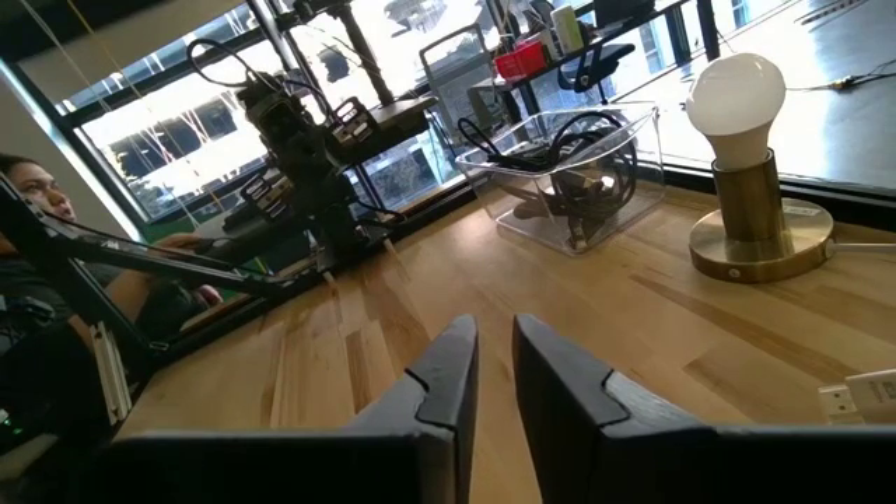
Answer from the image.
**Question:** How much farther forward along the approach axis is the lamp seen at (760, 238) than the fingertips?
**Answer:** roughly 0.225 m

**Question:** The lamp, left of the hand or right of it?
**Answer:** right

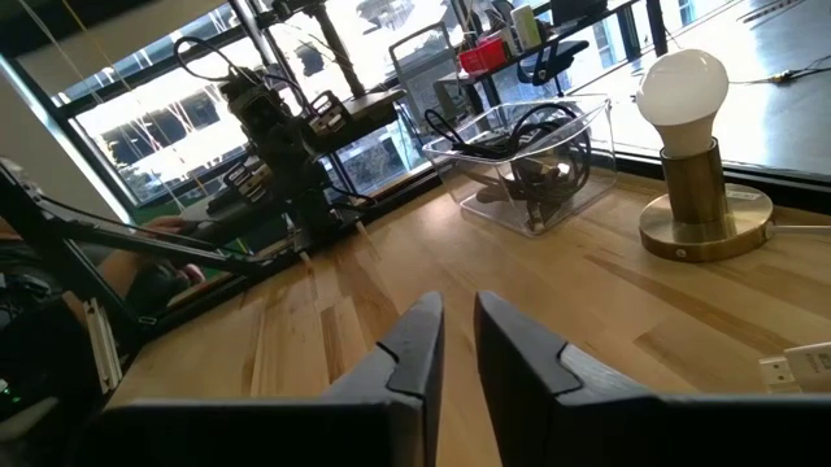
**Question:** How much farther forward along the approach axis is the lamp seen at (705, 221) than the fingertips?
**Answer:** roughly 0.225 m

**Question:** The lamp seen at (705, 221), left of the hand or right of it?
**Answer:** right

